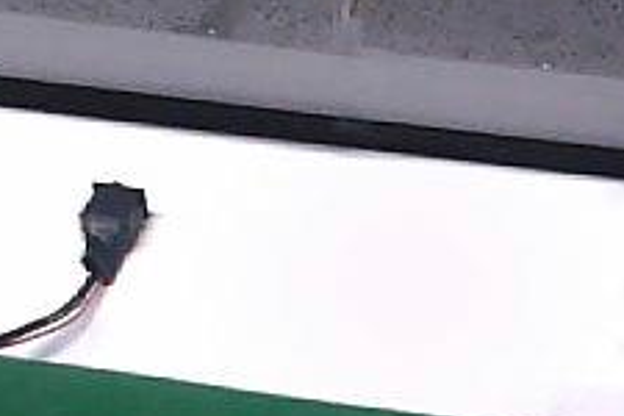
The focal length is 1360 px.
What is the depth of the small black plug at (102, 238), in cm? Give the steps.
Actual size: about 3.5 cm
Edges: (87, 269), (128, 188)
Size in pixels = sqrt((128 - 87)^2 + (269 - 188)^2) = 91 px
Distance from the camera = focal length * actual size / size in pixels = 1360 * 3.5 / 91 = 52.3 cm
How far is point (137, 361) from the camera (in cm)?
47.5
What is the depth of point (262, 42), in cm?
50.4
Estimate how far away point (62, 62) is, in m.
0.550
